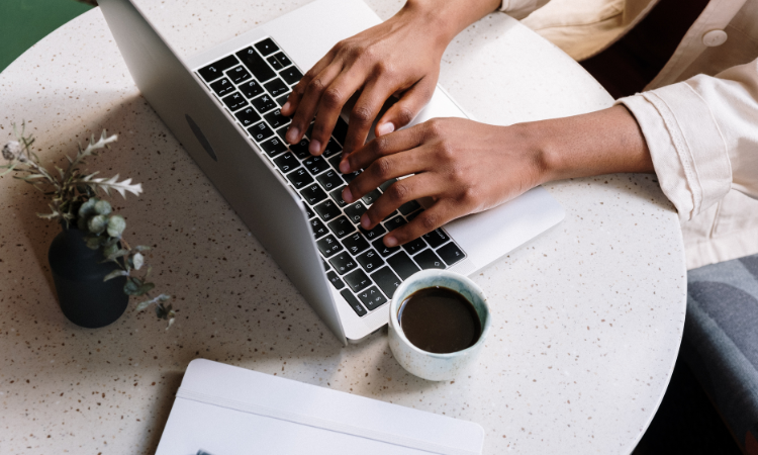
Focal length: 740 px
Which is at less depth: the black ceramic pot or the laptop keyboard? The black ceramic pot.
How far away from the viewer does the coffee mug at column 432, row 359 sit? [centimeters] Around 53.9 cm.
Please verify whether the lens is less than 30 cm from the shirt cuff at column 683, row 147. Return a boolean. False
